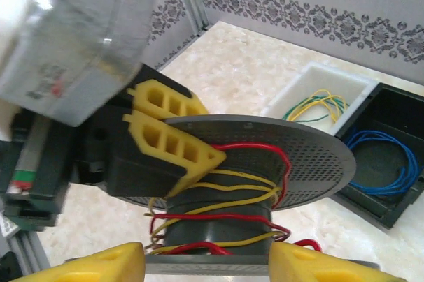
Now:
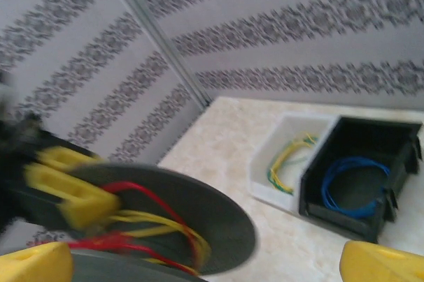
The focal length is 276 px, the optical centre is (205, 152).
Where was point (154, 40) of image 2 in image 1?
out of view
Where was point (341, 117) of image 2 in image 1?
[381, 85]
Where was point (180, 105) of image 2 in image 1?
[171, 21]
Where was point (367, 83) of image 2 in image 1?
[410, 49]
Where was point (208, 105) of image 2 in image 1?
[204, 28]
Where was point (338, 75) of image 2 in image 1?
[381, 33]
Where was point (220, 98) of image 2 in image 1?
[221, 24]
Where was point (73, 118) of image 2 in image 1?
hidden
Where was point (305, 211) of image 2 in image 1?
hidden
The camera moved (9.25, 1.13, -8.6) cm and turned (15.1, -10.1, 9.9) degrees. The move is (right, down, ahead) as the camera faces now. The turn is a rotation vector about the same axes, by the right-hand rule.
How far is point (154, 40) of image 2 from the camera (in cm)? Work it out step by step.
Match in image 1: out of view, so can't triangulate
Estimated depth ≈ 85.1 cm
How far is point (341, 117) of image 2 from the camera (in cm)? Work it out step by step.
Match in image 1: (381, 85)
Lens distortion: small
With the camera's turn undone = (381, 85) rotated by (-15.1, 10.1, -9.9) degrees = (438, 119)
Parallax in x = 438 - 341 = 97 px
Pixels from centre = 438 - 205 = 233 px
Depth = (focal length × move right - pixels from centre × move ahead) / parallax = (276 × 9.25 - 233 × (-8.6)) / 97 = (2553 - (-2003.8)) / 97 = 4556.8 / 97 = 47.0 cm
